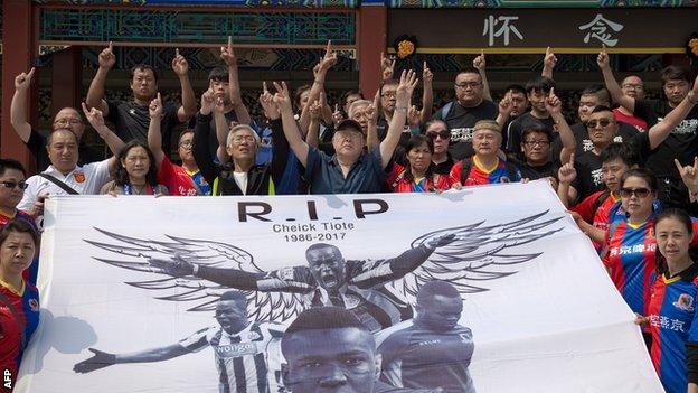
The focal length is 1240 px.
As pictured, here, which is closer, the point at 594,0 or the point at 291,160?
the point at 291,160

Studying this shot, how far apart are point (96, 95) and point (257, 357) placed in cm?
324

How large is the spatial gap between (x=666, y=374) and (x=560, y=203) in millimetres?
1360

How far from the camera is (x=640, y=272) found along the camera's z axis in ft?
22.6

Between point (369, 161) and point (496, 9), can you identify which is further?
point (496, 9)

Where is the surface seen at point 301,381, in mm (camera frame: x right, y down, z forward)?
(-243, 945, 6344)

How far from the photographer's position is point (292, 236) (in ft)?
23.4

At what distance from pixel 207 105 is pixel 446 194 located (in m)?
1.73

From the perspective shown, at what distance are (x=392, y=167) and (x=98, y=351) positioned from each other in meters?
2.53

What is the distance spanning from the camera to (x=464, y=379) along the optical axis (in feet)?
20.9

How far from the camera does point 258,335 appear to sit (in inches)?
258

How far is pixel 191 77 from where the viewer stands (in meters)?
13.7

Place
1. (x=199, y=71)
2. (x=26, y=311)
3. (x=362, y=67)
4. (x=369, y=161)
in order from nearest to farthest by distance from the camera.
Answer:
(x=26, y=311), (x=369, y=161), (x=362, y=67), (x=199, y=71)

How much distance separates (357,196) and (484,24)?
3.99 meters

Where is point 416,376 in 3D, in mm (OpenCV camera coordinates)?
(350, 931, 6406)

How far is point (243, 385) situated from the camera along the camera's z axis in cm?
628

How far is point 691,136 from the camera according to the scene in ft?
28.3

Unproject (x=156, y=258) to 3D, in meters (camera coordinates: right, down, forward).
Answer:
(-1.07, 0.34, 6.87)

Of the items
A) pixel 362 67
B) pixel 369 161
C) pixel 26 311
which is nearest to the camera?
pixel 26 311

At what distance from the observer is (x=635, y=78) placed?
921 cm

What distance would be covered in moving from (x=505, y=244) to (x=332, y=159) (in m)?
1.27

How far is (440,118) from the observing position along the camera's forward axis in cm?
900
